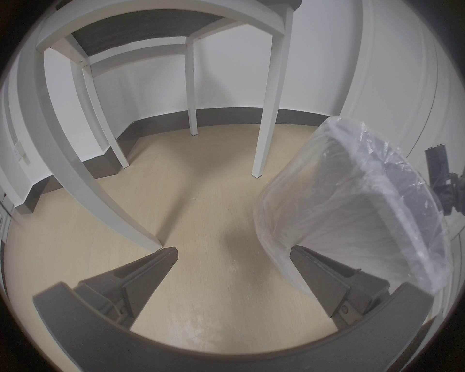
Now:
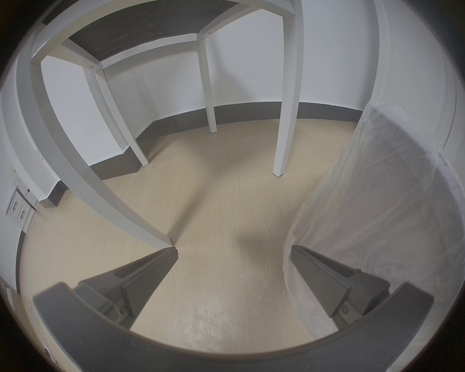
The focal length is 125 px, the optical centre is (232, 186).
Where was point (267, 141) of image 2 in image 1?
[246, 145]
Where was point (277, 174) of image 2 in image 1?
[256, 176]
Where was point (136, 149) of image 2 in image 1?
[117, 150]
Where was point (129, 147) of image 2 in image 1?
[110, 148]
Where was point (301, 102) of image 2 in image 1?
[280, 109]
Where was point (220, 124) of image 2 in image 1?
[201, 126]
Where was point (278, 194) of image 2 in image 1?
[258, 193]
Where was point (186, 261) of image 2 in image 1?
[177, 259]
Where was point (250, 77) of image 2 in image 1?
[232, 82]
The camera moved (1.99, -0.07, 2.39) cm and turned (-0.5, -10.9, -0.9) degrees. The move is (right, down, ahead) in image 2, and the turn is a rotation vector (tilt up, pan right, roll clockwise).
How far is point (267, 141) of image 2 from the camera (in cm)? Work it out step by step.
Match in image 1: (246, 145)
Lens distortion: small
Without the rotation = (246, 145) rotated by (0.5, 10.9, 0.9) degrees = (272, 142)
Disparity in x = 272 - 267 = 5 px, too small to triangulate
Estimated depth ≈ 45.6 cm
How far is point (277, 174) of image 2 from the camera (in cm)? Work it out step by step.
Match in image 1: (256, 176)
Lens distortion: small
Without the rotation = (256, 176) rotated by (0.5, 10.9, 0.9) degrees = (282, 175)
Disparity in x = 282 - 277 = 5 px, too small to triangulate
Estimated depth ≈ 32.8 cm
